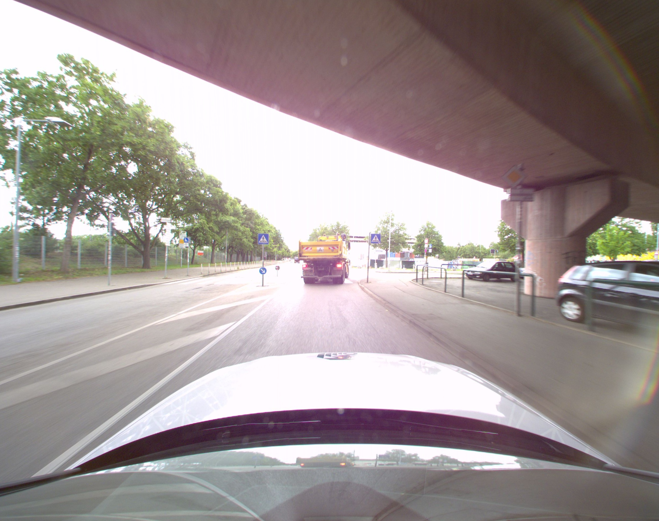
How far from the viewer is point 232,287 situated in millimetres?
12952

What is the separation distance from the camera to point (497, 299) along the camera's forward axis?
879cm

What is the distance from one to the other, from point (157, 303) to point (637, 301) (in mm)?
12099

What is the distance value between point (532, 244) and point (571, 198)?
215cm

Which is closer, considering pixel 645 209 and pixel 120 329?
pixel 120 329

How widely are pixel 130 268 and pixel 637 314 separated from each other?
30.9 meters

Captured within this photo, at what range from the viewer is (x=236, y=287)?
42.9 ft

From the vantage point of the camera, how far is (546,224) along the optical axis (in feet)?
33.6

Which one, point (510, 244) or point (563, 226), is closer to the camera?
point (563, 226)

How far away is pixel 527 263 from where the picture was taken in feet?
36.4

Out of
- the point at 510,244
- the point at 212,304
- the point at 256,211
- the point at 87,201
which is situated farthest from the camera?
the point at 256,211

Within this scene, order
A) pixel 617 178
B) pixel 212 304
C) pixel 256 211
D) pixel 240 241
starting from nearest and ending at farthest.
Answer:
pixel 212 304
pixel 617 178
pixel 240 241
pixel 256 211

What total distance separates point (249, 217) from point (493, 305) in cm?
6192

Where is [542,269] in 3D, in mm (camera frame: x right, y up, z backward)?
(8741, -411, -10362)

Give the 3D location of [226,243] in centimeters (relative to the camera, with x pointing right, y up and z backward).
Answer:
(-2165, 311, -4938)

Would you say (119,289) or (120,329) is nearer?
(120,329)

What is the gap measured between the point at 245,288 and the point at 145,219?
17330 millimetres

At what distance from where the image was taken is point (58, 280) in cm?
1386

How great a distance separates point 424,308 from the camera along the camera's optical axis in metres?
6.68

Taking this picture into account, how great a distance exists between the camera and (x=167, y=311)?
23.0 feet

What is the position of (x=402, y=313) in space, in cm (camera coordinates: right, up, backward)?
(173, -136, -622)

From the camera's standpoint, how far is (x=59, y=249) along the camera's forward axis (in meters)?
17.9

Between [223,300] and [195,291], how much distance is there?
367cm
